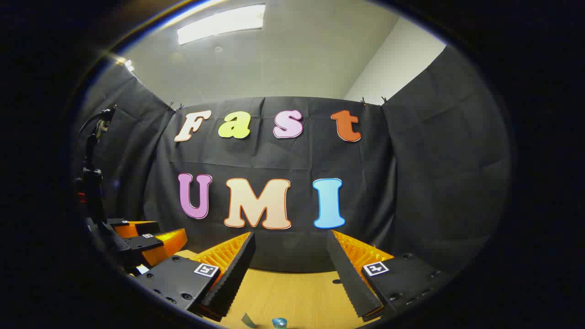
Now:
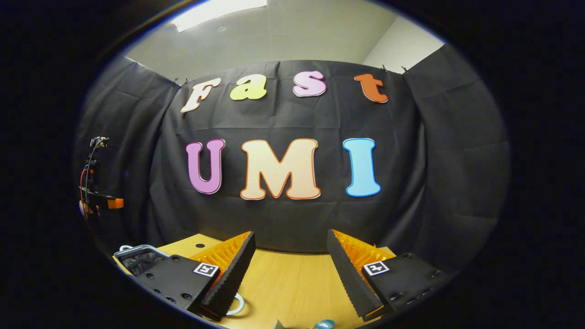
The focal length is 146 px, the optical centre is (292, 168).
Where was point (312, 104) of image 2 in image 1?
[288, 146]
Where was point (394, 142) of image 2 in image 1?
[362, 179]
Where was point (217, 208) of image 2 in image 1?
[204, 231]
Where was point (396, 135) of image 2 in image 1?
[364, 172]
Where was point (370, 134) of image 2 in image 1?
[339, 174]
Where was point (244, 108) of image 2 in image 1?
[230, 145]
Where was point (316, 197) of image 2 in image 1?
[287, 228]
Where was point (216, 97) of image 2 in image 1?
[206, 131]
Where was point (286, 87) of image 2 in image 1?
[268, 127]
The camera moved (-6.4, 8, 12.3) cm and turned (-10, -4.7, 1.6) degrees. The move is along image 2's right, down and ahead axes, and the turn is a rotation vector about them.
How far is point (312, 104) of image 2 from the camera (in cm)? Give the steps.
Same point in image 1: (288, 146)
Lens distortion: too large to triangulate
Depth by eye ≈ 69.0 cm
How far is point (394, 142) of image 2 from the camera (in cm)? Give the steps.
Same point in image 1: (362, 179)
Lens distortion: too large to triangulate
Depth by eye ≈ 61.0 cm
